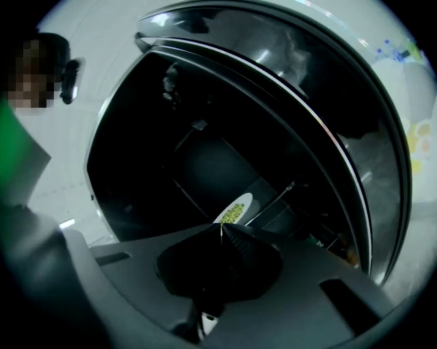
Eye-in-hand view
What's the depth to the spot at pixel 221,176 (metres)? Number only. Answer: 0.385
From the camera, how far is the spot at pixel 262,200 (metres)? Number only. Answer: 0.356
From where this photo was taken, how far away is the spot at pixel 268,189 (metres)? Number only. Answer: 0.352
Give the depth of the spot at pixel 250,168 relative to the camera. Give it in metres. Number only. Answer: 0.363
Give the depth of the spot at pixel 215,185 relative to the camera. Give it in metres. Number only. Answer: 0.390
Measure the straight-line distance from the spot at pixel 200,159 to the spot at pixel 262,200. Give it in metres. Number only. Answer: 0.281
